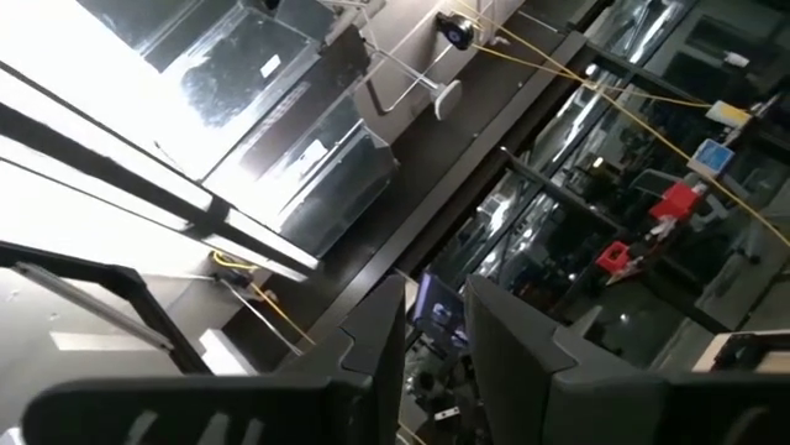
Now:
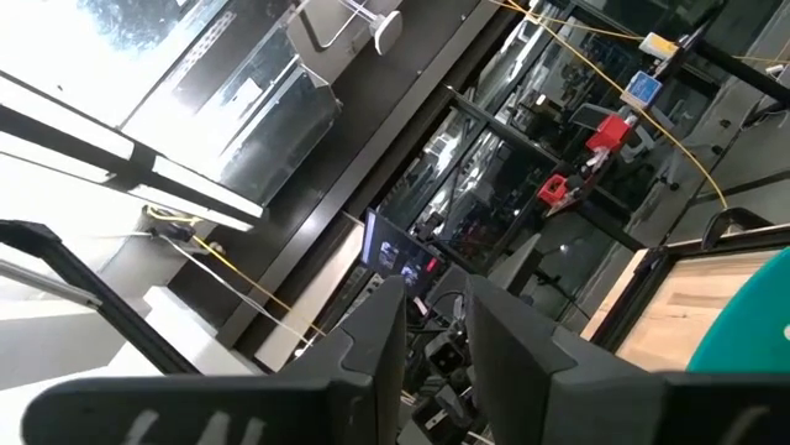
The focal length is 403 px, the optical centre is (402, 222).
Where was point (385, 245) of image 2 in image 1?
[438, 307]
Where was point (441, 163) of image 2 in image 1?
[493, 223]
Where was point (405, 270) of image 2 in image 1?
[457, 333]
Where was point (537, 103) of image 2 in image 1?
[594, 165]
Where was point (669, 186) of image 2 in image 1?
[748, 259]
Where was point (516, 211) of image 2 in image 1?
[572, 276]
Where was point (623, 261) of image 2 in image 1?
[699, 343]
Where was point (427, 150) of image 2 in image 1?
[480, 209]
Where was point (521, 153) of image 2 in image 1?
[577, 217]
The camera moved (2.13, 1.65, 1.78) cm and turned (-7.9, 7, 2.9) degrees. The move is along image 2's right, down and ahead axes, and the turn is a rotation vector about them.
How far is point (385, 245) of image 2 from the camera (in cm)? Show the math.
In image 1: (438, 307)
Lens distortion: small
Without the rotation = (438, 307) rotated by (7.9, -7, -2.9) degrees = (391, 249)
Parallax in x = 391 - 385 = 6 px, too small to triangulate
Depth ≈ 151.8 cm
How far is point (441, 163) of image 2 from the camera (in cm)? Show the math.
In image 1: (493, 223)
Lens distortion: small
Without the rotation = (493, 223) rotated by (7.9, -7, -2.9) degrees = (442, 164)
Parallax in x = 442 - 441 = 1 px, too small to triangulate
Depth ≈ 386.1 cm
